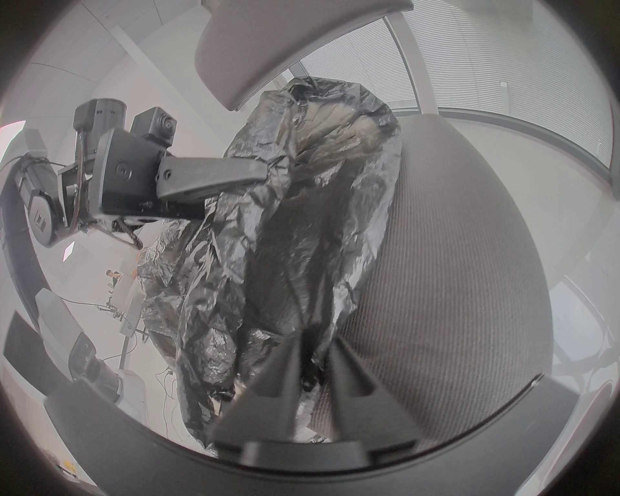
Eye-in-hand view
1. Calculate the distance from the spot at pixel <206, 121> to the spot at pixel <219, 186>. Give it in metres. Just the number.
2.014
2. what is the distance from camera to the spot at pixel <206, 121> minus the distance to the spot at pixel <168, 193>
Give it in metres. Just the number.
1.207
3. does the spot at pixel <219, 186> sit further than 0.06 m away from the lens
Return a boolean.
True
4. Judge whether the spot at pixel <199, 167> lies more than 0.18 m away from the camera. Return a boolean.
False
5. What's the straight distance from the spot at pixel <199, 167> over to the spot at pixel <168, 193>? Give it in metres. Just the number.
0.027
